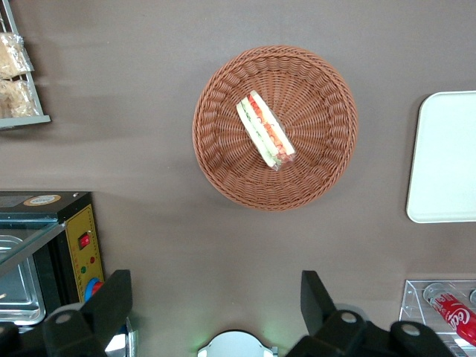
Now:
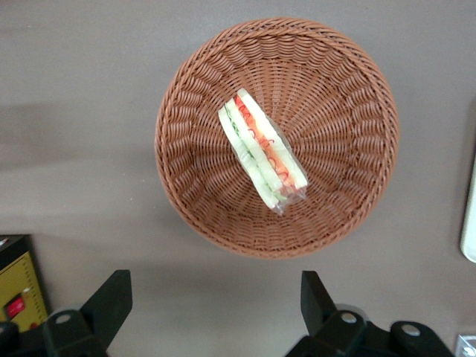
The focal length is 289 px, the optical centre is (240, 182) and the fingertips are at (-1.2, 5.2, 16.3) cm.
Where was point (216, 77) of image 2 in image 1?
[236, 82]
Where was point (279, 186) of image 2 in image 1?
[276, 153]
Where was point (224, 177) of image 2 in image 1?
[237, 152]
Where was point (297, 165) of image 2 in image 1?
[288, 141]
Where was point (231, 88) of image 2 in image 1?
[245, 90]
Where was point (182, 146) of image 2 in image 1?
[210, 129]
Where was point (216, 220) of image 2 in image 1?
[230, 182]
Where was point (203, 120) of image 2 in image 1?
[225, 111]
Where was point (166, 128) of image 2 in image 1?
[201, 115]
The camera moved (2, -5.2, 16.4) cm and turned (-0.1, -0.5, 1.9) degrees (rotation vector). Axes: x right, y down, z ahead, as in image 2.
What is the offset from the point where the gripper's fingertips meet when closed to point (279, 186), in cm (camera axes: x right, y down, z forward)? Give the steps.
In image 1: (276, 153)
Lens distortion: small
Corrected for the turn = (276, 153) rotated by (0.1, 0.5, -1.9) degrees = (278, 151)
Parallax in y = 151 - 186 = -35 px
Pixels from centre = 151 - 182 = -31 px
Depth = (focal length * move down - pixels from centre * move ahead) / parallax = (289 * (-5.2) - (-31) * 16.4) / (-35) = (-1502.8 - (-508.4)) / (-35) = -994.4 / (-35) = 28.4 cm
Right of the camera = (x - centre x) * depth / focal length = (279 - 240) * 28.4 / 289 = 3.8 cm
Down from the camera = (y - centre y) * depth / focal length = (186 - 182) * 28.4 / 289 = 0.4 cm
Offset = (right, down, depth) - fingertips = (3.8, 0.4, 28.4) - (-1.2, 5.2, 16.3) = (5.0, -4.8, 12.1) cm
If I closed now, would that point be between the fingertips? no
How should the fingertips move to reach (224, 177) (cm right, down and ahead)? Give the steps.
In image 1: (237, 152)
Lens distortion: small
Corrected for the turn = (237, 152) rotated by (0.1, 0.5, -1.9) degrees = (239, 152)
Parallax in y = 152 - 177 = -25 px
Pixels from centre = 152 - 182 = -30 px
Depth = (focal length * move down - pixels from centre * move ahead) / parallax = (289 * (-5.2) - (-30) * 16.4) / (-25) = (-1502.8 - (-492)) / (-25) = -1010.8 / (-25) = 40.4 cm
Right of the camera = (x - centre x) * depth / focal length = (224 - 240) * 40.4 / 289 = -2.2 cm
Down from the camera = (y - centre y) * depth / focal length = (177 - 182) * 40.4 / 289 = -0.7 cm
Offset = (right, down, depth) - fingertips = (-2.2, -0.7, 40.4) - (-1.2, 5.2, 16.3) = (-1.0, -5.9, 24.1) cm
If I closed now, would that point be between the fingertips? no
